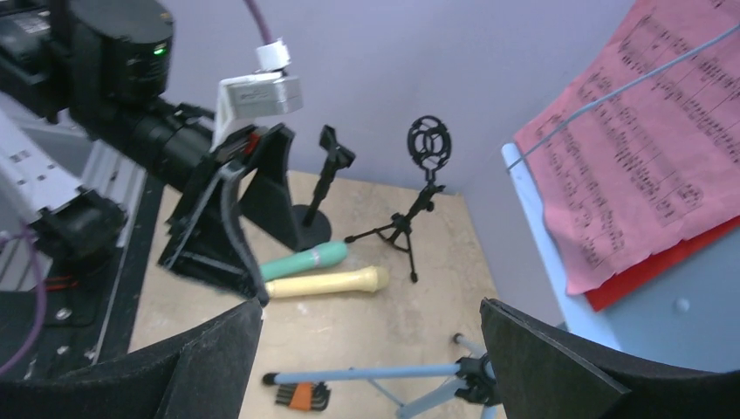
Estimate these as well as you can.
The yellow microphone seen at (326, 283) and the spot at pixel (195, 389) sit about 59.4 cm from each other.
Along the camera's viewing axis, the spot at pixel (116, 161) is 68.5 cm out.
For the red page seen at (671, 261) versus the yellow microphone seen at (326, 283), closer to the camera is the red page.
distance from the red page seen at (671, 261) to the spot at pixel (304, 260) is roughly 55.4 cm
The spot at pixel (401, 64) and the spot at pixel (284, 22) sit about 22.4 cm from each other.
